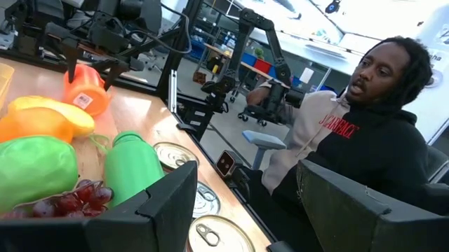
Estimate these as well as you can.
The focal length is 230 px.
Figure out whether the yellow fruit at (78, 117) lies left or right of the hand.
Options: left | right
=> left
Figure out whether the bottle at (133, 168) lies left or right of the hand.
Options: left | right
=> left
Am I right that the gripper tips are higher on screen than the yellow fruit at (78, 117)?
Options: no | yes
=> no
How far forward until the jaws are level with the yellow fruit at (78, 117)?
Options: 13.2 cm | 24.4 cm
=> 24.4 cm
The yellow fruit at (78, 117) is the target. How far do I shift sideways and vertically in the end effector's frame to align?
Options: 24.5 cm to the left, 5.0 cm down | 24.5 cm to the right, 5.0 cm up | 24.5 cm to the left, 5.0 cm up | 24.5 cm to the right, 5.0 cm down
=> 24.5 cm to the left, 5.0 cm down
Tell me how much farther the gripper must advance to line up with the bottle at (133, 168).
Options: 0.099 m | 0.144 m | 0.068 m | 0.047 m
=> 0.144 m
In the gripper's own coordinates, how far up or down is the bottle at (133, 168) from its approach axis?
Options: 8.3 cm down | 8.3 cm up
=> 8.3 cm down
